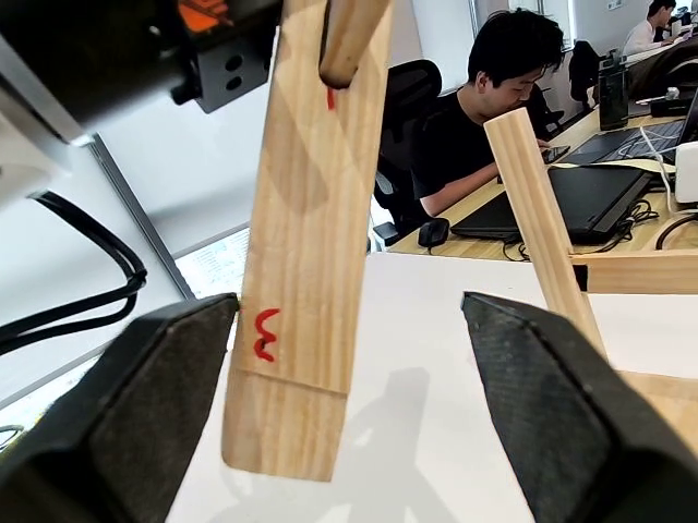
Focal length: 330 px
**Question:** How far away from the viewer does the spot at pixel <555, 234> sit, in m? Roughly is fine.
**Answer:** The spot at pixel <555, 234> sits 0.20 m from the camera.

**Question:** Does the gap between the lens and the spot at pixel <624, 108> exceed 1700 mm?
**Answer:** no

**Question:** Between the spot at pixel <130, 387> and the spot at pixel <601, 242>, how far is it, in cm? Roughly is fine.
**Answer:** Measured point to point, the spot at pixel <601, 242> and the spot at pixel <130, 387> are 60 cm apart.

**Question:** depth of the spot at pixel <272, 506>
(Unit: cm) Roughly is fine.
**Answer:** Along the camera's viewing axis, the spot at pixel <272, 506> is 28 cm out.

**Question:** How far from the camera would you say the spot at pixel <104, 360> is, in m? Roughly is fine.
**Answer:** From the viewpoint of this photo, the spot at pixel <104, 360> is 0.06 m away.

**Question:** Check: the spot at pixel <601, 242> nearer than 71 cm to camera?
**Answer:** yes

